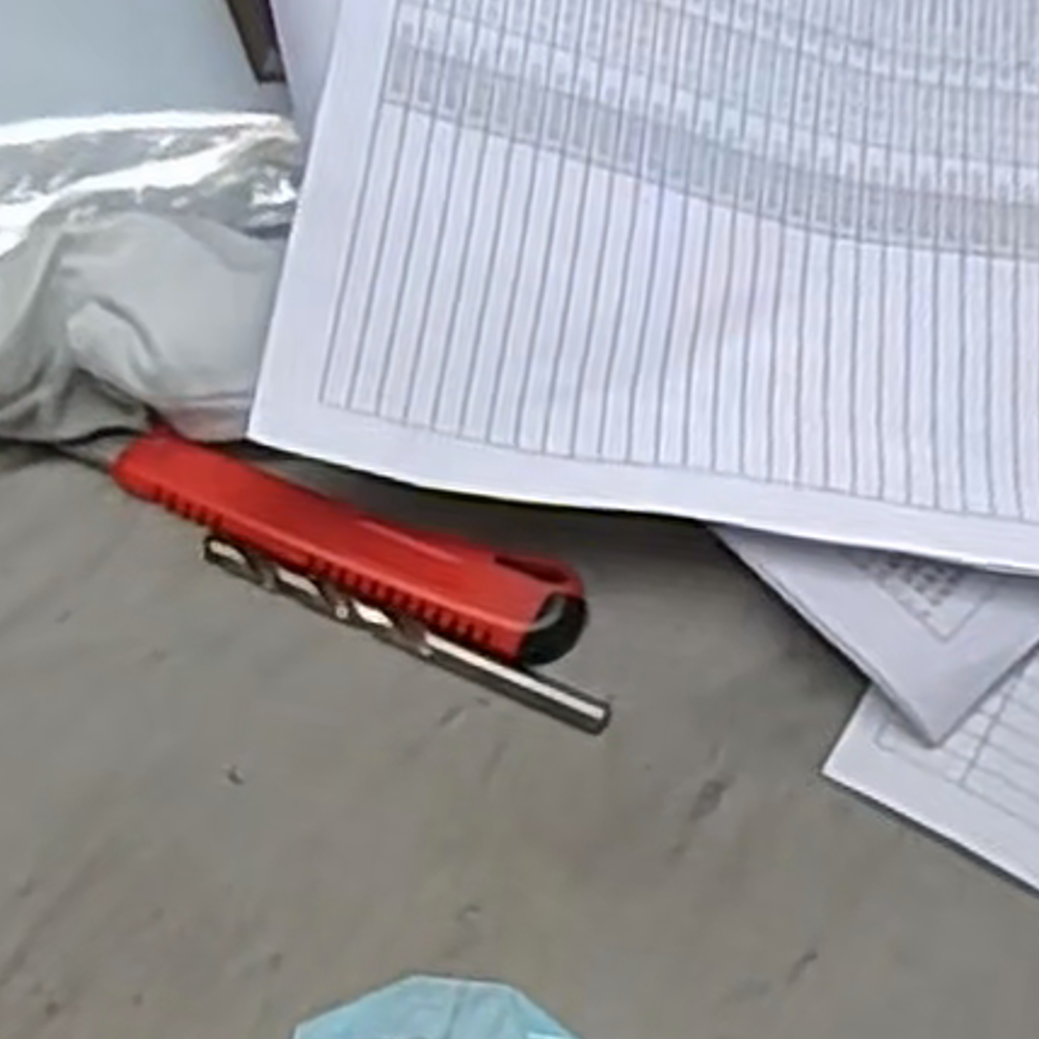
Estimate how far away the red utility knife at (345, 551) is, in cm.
41.6
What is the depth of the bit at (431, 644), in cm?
40.7
